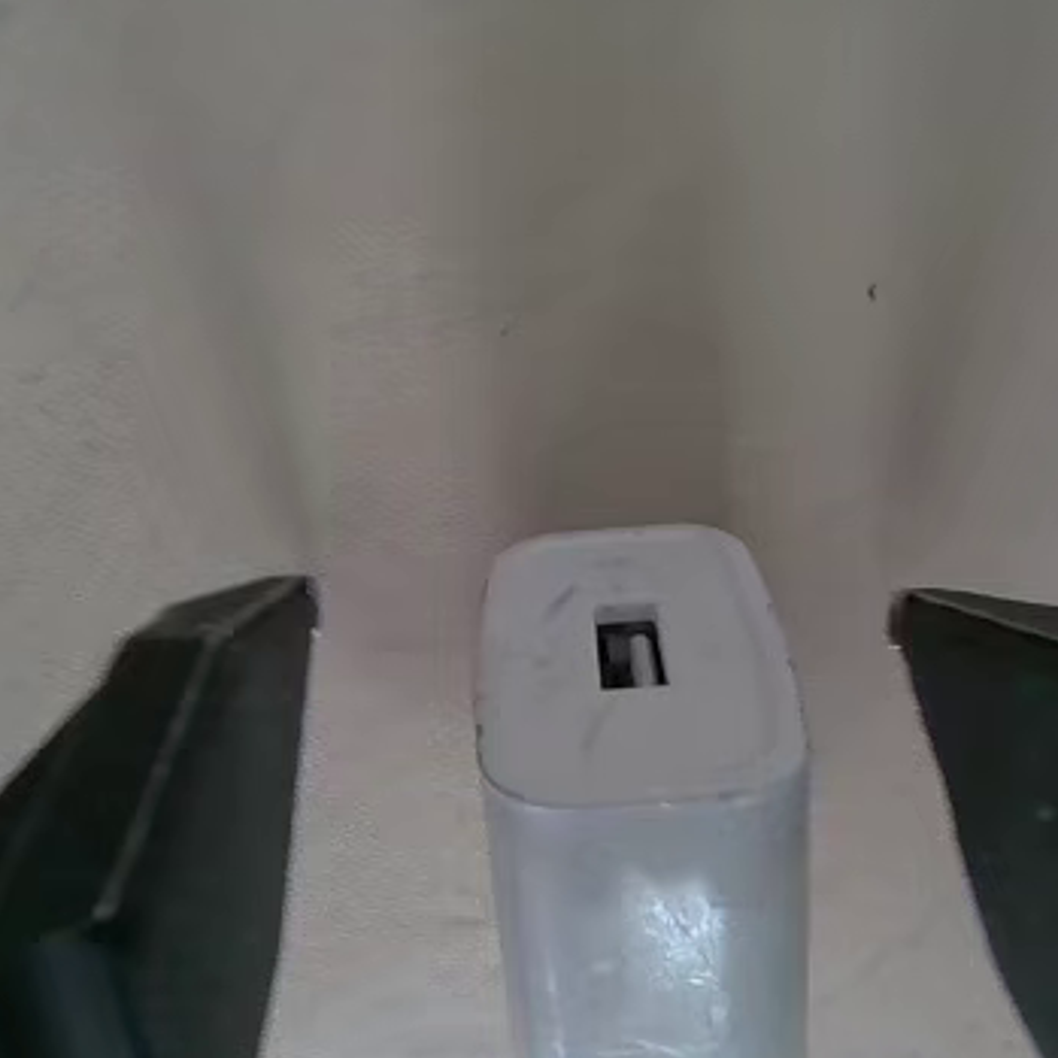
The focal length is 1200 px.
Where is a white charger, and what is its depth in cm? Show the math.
Pixel: (641, 741)
Edges: (492, 868), (804, 859)
Size in pixels = sqrt((804 - 492)^2 + (868 - 859)^2) = 312 px
Actual size: about 2.2 cm
Distance = focal length * actual size / size in pixels = 1200 * 2.2 / 312 = 8.5 cm
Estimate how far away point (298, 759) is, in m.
0.097
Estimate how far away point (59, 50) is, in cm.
9.6
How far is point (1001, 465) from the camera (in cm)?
11.2
